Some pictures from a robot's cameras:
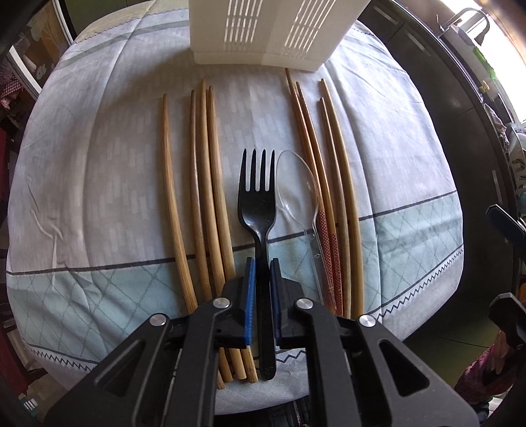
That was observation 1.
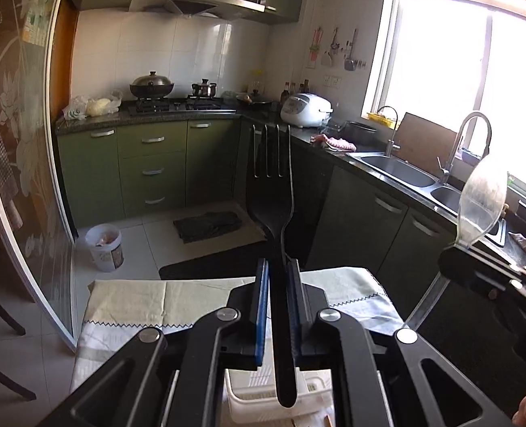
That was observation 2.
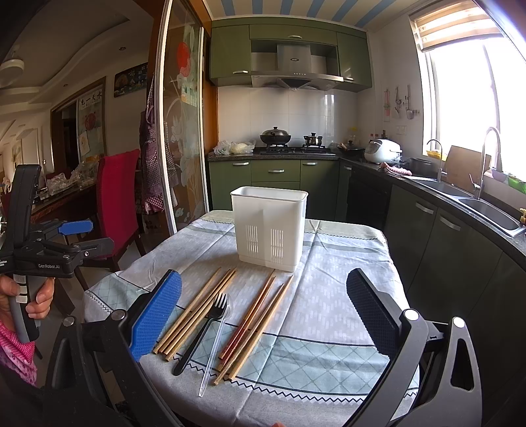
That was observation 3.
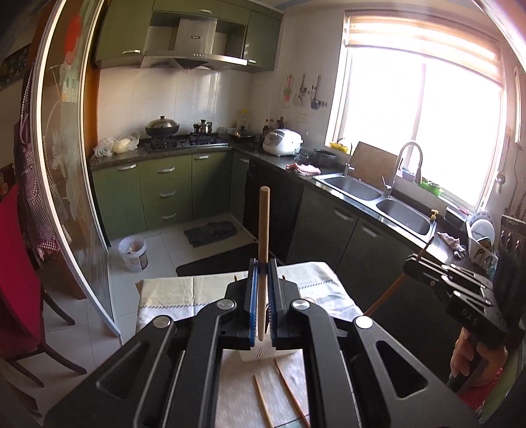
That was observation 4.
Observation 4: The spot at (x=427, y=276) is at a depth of 14.0cm.
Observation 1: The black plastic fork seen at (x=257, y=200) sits 13.2cm from the camera.
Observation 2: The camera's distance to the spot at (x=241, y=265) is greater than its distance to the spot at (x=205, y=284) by 104.4cm.
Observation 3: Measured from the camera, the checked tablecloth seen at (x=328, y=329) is 26.5cm away.
